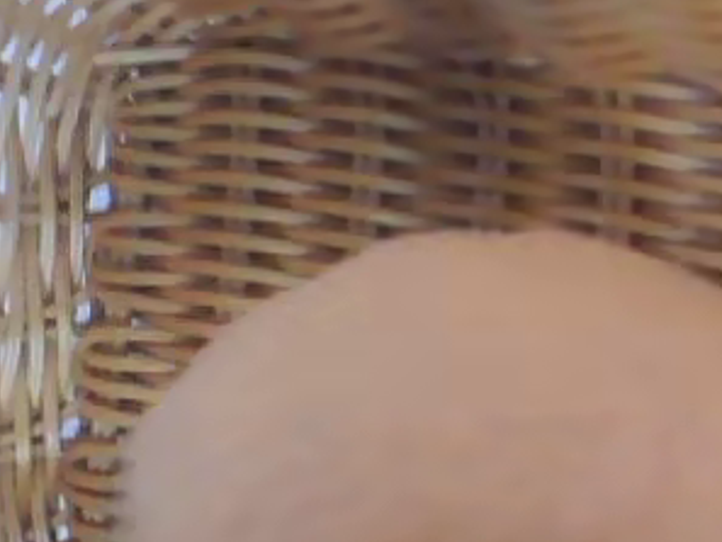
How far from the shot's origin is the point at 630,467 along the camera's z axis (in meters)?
0.088

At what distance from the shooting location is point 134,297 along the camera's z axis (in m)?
0.223

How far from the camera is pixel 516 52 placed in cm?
19.2

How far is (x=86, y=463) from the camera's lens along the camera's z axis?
0.227 meters

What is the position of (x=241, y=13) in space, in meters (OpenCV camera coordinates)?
(-0.019, -0.043, 0.212)

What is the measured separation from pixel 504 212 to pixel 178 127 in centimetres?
6.2

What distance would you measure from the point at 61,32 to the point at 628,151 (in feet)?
0.322

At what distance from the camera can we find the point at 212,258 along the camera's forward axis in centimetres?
21.7

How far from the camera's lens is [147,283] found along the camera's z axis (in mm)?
222

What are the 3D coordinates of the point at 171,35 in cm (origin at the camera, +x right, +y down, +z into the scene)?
(-3.2, -4.0, 22.0)

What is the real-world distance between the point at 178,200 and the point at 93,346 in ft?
0.102

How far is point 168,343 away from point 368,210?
44 millimetres

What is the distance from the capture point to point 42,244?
0.225m

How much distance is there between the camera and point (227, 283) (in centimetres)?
21.5

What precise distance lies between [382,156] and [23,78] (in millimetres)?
63

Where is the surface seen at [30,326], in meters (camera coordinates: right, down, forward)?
(-0.058, 0.010, 0.225)

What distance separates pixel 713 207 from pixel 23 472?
0.129 metres

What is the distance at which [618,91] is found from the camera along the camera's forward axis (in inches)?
7.38
